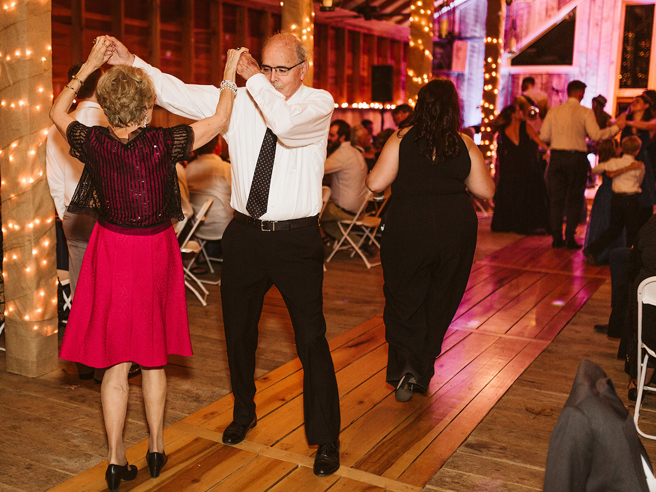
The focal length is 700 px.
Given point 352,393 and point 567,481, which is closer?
point 567,481

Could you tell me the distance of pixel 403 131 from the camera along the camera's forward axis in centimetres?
340

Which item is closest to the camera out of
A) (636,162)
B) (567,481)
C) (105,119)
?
(567,481)

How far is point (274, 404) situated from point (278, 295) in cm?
230

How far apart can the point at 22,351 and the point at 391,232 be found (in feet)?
6.78

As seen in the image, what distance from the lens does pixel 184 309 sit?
2600 millimetres

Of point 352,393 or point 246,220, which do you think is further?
point 352,393

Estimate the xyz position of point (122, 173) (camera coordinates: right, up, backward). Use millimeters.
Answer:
(-697, 246, -2354)

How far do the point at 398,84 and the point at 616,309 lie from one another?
1379cm

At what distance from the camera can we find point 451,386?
3.74m

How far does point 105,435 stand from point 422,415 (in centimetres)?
146

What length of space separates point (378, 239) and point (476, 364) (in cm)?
401

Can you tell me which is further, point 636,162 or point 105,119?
point 636,162

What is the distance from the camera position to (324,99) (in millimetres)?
2533

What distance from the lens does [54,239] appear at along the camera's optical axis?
375 centimetres

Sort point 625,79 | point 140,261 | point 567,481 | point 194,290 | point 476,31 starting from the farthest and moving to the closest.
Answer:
point 476,31
point 625,79
point 194,290
point 140,261
point 567,481

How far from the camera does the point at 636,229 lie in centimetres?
641

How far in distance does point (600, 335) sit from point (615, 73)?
36.5 ft

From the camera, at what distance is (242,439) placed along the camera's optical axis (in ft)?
9.78

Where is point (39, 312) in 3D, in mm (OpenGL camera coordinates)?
(-1547, -356, -3707)

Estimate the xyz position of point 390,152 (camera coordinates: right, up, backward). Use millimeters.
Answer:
(299, 451, -3387)

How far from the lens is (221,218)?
234 inches

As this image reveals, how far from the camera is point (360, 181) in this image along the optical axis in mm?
6701
